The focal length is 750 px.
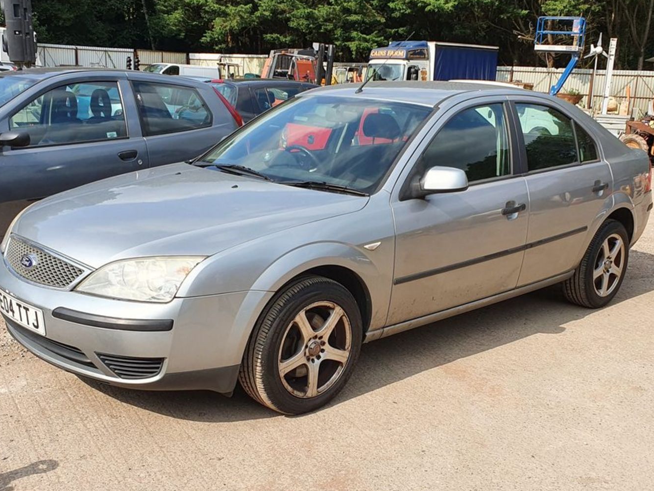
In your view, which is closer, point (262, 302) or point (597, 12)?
point (262, 302)

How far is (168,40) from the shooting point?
161ft

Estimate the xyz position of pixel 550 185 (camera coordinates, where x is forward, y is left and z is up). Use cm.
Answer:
(502, -150, 40)

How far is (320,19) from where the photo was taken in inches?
1565

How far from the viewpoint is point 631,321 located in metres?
5.51

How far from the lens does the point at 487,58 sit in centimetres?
2959

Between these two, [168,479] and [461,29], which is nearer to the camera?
[168,479]

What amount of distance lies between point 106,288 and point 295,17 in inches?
1556

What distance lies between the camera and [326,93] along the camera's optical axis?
5.12 meters

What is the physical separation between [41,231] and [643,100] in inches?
1236

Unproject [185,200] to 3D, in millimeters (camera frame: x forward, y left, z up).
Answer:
(3977, 753, 237)

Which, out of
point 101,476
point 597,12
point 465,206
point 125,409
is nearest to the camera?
point 101,476

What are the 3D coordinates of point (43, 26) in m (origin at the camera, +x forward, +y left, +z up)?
(39.01, 14.57, 11.21)

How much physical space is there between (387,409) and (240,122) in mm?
4369

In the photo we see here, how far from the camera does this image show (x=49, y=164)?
19.6ft

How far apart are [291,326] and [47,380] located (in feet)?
4.70

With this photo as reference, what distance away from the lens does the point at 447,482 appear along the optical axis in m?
3.18

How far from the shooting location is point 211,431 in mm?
3562

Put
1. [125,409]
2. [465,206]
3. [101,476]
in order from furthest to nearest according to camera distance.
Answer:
1. [465,206]
2. [125,409]
3. [101,476]

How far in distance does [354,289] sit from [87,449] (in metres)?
1.57

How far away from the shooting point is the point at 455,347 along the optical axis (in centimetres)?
485

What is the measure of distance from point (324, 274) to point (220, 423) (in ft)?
3.00

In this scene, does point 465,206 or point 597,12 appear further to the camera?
point 597,12
